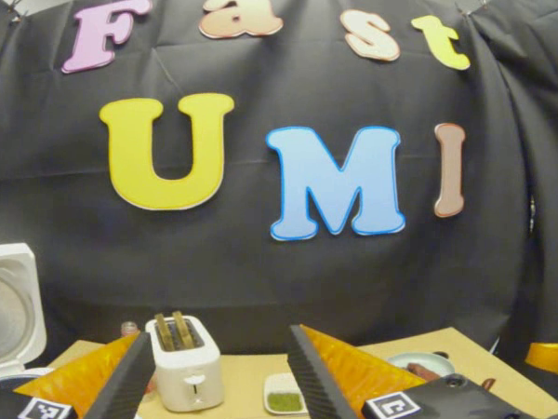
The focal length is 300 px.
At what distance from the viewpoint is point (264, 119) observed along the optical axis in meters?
0.744

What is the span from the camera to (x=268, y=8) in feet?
2.413

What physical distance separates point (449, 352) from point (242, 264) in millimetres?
706

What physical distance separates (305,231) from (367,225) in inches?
6.89

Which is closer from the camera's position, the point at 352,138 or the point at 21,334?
the point at 21,334

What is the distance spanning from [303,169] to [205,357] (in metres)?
0.548

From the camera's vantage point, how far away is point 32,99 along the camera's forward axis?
23.80 inches

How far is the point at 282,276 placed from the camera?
0.772 metres

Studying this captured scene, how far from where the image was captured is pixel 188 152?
0.726 m

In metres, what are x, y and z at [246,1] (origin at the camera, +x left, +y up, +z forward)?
(0.058, 0.743, 0.720)

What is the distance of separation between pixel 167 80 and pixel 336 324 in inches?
35.99

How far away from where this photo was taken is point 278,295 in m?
0.774

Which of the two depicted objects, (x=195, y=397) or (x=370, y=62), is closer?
(x=195, y=397)

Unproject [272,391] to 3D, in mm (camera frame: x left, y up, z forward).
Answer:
(-8, -483, 580)

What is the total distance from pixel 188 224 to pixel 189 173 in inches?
5.84

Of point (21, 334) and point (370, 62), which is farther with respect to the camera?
point (370, 62)

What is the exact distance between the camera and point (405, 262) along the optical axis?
82.3cm

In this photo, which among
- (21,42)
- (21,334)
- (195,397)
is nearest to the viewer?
(21,334)

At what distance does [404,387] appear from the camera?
8.3cm

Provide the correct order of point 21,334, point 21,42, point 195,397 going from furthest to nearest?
point 21,42
point 195,397
point 21,334

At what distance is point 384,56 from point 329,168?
1.520 ft

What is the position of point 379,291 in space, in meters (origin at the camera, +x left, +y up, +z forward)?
(-0.308, -0.271, 0.818)

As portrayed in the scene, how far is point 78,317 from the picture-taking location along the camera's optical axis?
67.6 centimetres
